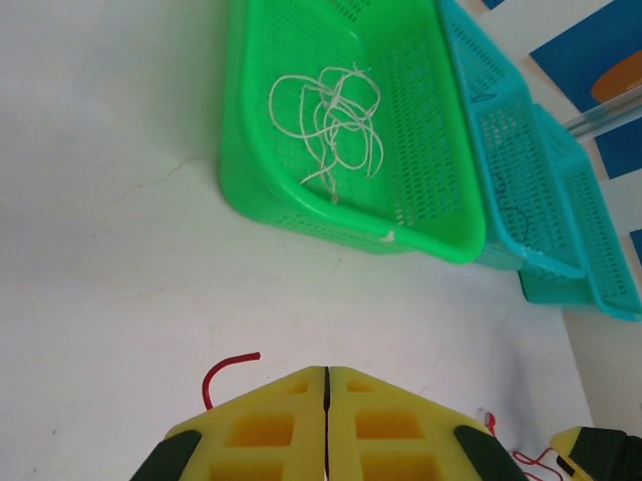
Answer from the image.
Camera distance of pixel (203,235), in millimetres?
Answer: 283 mm
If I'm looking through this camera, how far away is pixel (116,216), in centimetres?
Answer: 24.7 cm
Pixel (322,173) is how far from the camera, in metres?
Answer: 0.365 m
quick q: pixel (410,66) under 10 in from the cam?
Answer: Nope
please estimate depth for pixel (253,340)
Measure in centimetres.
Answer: 28.3 cm
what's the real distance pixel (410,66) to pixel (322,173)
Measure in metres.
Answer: 0.203 m
